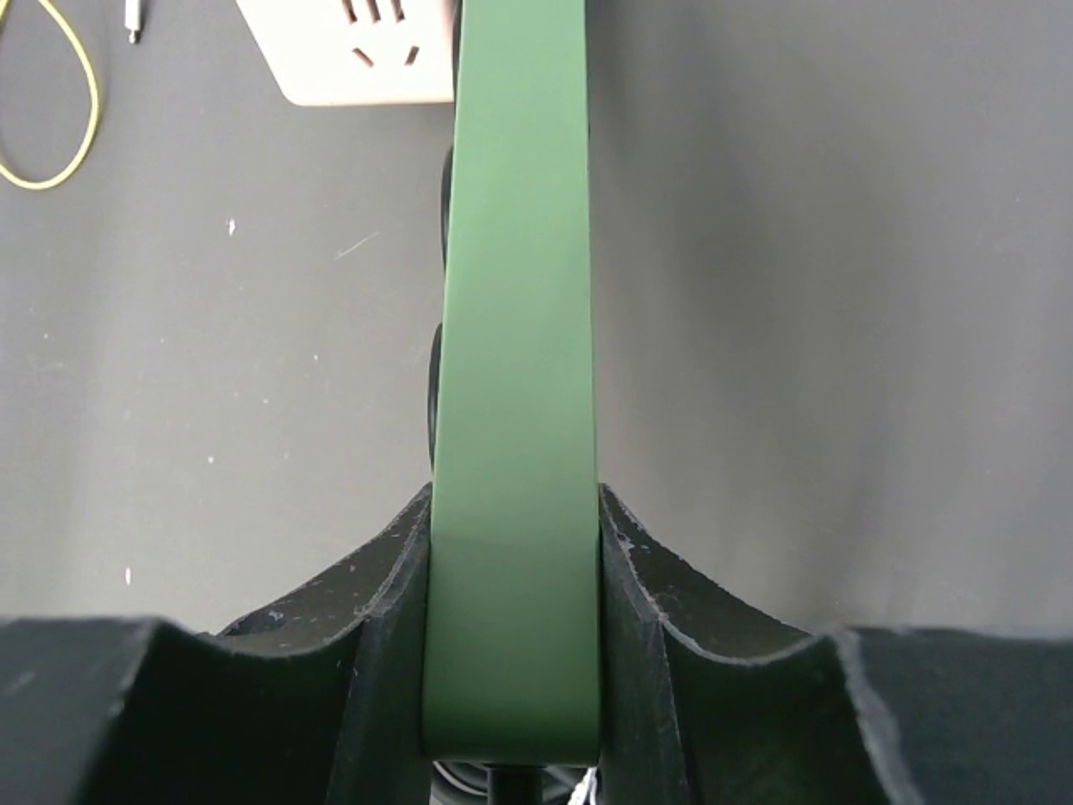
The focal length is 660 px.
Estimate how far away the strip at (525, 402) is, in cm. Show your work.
Real size: about 2.7 cm
Endpoints: (438, 402), (592, 402)
Size in the image = 592 - 438 = 154 px
Depth = focal length * real size / size in the image = 660 * 2.7 / 154 = 11.6 cm
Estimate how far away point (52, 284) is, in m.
0.356
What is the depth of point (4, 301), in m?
0.378
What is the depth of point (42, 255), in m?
0.359
